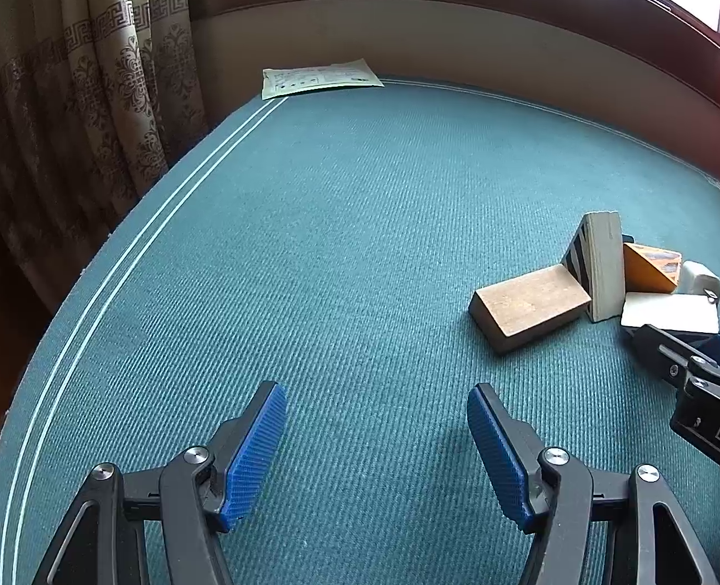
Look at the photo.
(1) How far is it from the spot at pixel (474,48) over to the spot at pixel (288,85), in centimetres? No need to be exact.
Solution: 27 cm or so.
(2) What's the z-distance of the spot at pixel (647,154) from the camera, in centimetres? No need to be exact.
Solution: The spot at pixel (647,154) sits about 31 cm away.
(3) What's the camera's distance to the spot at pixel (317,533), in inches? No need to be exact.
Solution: Around 4 in.
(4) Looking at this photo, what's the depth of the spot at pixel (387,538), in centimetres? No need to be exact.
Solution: Looks like 10 cm.
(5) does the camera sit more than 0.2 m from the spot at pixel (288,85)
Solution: Yep
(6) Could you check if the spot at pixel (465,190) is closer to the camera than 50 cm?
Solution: Yep
